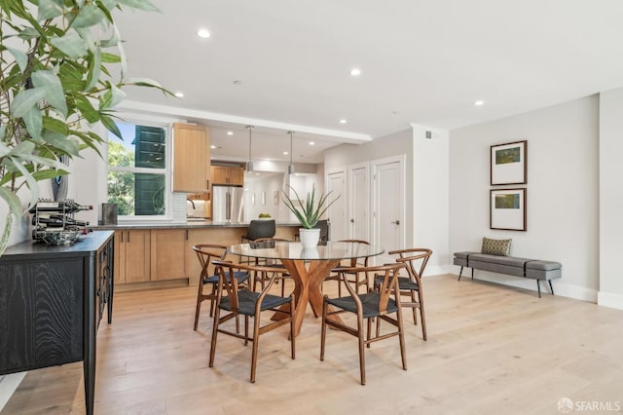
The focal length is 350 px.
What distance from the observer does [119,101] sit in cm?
58

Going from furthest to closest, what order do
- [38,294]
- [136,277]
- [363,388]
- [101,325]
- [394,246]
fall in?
[394,246], [136,277], [101,325], [363,388], [38,294]

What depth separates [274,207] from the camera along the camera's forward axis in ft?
33.7

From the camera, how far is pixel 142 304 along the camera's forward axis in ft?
13.1

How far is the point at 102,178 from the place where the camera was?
189 inches

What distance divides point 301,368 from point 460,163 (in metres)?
4.75

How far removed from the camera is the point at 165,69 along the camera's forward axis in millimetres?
3535

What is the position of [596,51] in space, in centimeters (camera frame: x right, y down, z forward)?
(254, -140, 311)

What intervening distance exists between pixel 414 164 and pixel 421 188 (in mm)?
428

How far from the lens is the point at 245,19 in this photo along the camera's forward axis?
2629 millimetres

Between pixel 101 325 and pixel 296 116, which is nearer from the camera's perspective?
pixel 101 325

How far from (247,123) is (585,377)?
4829 mm

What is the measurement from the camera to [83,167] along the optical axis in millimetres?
4348

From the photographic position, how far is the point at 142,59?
331 centimetres

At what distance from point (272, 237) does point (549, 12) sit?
402 centimetres

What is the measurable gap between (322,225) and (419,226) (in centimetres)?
172

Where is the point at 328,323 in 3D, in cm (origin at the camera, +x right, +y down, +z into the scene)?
(12, 79, 237)

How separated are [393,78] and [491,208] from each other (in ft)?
9.43

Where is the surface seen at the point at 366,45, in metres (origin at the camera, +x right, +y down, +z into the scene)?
(0.47, -1.40, 3.00)

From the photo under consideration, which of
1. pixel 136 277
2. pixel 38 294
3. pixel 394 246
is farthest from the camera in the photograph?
pixel 394 246

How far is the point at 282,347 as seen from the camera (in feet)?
9.07
